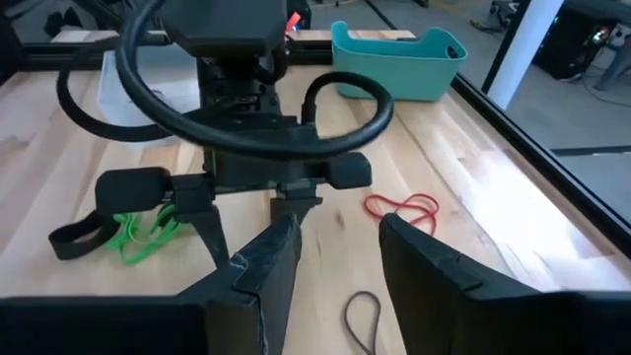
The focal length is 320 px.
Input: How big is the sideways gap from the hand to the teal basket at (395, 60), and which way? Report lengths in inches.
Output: 4.2 in right.
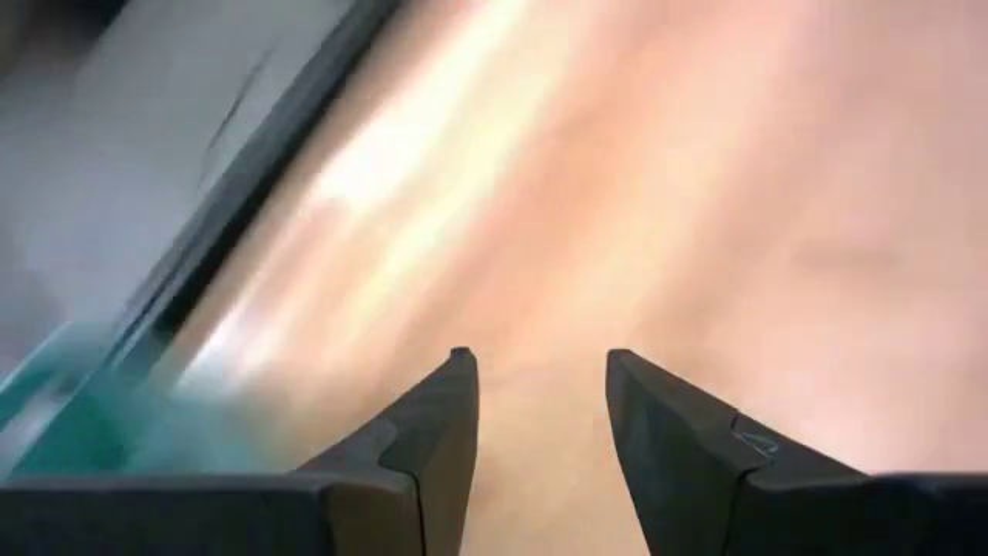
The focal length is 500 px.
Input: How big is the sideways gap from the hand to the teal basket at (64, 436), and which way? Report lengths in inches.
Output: 8.8 in left.
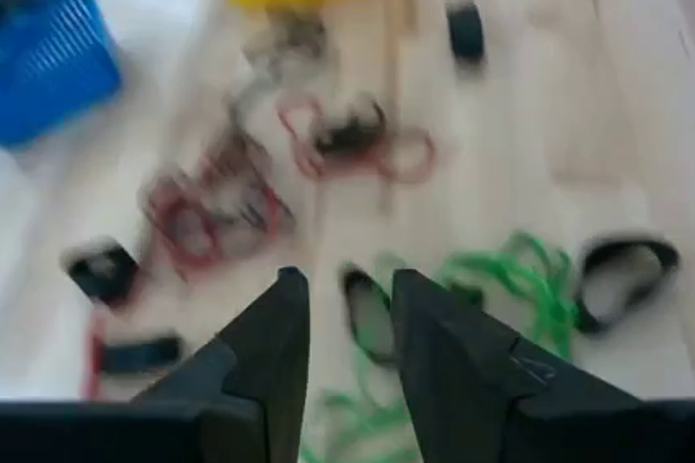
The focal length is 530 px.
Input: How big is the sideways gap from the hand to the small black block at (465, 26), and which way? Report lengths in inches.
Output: 3.8 in right.
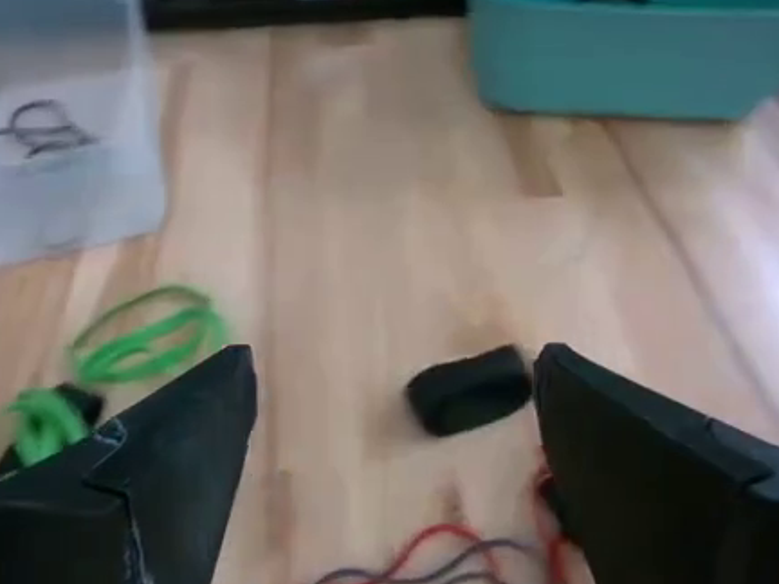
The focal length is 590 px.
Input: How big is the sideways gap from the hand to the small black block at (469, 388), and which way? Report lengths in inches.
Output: 1.5 in right.
